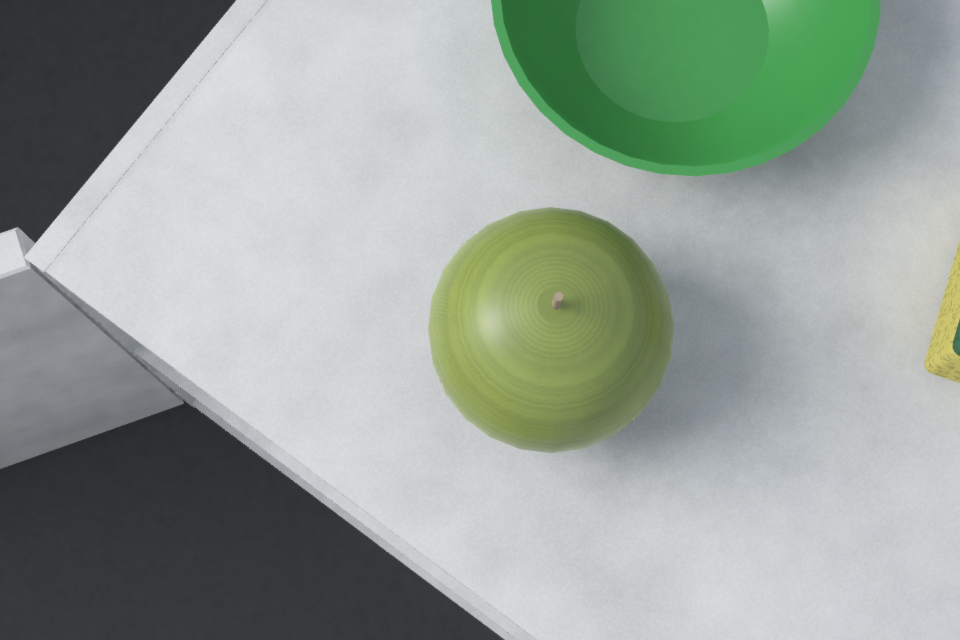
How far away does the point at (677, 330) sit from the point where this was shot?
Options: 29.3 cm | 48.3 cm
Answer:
48.3 cm
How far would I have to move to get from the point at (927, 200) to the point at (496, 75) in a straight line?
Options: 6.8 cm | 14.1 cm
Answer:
14.1 cm
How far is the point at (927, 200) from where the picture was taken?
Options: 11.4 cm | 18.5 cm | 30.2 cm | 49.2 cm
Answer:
49.2 cm
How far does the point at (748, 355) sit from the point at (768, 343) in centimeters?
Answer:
0.7 cm
